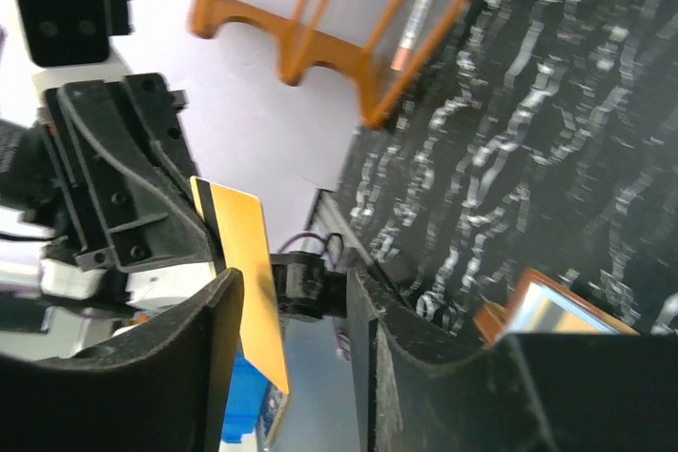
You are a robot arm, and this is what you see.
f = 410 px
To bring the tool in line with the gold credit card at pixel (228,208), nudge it left.
